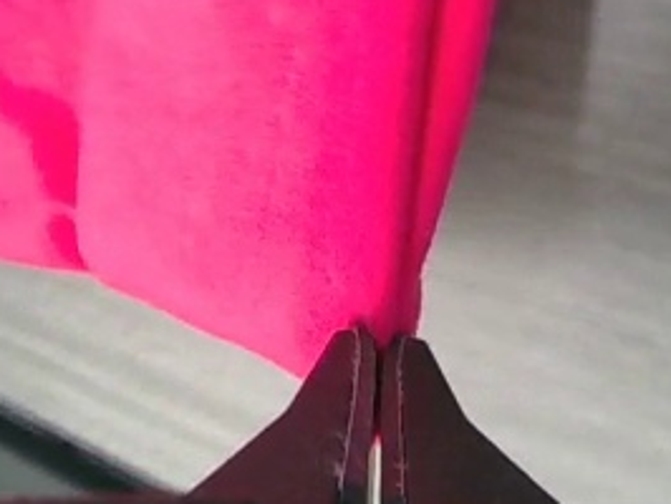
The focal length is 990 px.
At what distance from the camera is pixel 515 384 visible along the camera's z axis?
0.207 m

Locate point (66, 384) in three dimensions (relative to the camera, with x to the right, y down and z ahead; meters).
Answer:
(-0.082, 0.040, 0.309)

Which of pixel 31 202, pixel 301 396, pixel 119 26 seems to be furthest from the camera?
pixel 31 202

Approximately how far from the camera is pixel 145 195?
20.6cm

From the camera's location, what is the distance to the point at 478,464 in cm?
8.9

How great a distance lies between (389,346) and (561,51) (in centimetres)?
7.0

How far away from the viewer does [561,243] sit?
18.8 centimetres

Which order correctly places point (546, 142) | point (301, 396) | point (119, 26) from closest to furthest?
point (301, 396), point (546, 142), point (119, 26)

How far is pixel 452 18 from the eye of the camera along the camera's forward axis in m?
0.162

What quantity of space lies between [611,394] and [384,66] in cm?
8.0

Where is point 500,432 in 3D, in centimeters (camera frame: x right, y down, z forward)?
(3.6, 3.9, 21.5)

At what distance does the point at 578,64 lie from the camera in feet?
0.562

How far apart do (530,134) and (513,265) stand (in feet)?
0.092

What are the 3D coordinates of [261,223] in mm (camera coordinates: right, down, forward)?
(-14, -6, 187)

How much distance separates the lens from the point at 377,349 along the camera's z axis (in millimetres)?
133

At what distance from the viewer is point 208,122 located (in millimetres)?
192

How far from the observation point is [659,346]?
0.184 m

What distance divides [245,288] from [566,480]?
81 mm

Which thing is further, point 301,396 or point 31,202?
point 31,202

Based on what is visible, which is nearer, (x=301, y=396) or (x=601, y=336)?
(x=301, y=396)

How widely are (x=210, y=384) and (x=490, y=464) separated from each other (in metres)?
0.185
